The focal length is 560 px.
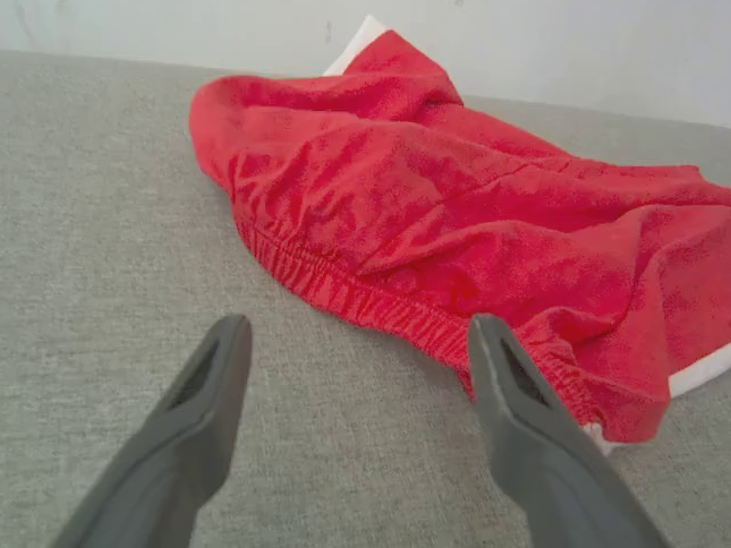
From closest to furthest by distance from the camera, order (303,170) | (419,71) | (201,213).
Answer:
(303,170) → (201,213) → (419,71)

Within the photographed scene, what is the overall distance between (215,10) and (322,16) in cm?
9.7

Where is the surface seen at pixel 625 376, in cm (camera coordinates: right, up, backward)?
(8.4, -3.3, -18.1)

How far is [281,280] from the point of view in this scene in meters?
0.209

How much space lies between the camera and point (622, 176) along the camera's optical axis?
31.3 centimetres

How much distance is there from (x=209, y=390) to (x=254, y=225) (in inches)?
5.09

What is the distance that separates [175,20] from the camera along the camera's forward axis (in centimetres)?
49.7

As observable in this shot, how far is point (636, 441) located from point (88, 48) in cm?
52.8

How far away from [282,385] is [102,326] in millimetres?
61

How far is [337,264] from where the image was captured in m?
0.196

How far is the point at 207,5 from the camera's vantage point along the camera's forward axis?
0.493 meters

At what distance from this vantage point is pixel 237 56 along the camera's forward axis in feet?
1.741

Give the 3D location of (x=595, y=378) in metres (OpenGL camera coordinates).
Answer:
(0.068, -0.031, -0.166)

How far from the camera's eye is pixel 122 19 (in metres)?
0.486

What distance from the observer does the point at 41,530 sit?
0.458 ft

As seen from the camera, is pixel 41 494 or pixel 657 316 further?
pixel 657 316

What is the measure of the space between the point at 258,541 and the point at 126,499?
0.307 ft

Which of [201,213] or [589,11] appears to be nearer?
[201,213]

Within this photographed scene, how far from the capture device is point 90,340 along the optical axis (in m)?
0.178

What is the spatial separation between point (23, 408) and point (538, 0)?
1.908 ft

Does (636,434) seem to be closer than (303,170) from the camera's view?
Yes

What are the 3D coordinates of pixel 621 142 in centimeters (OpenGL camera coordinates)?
(20.0, 10.3, -42.9)

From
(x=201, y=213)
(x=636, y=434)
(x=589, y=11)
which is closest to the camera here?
(x=636, y=434)
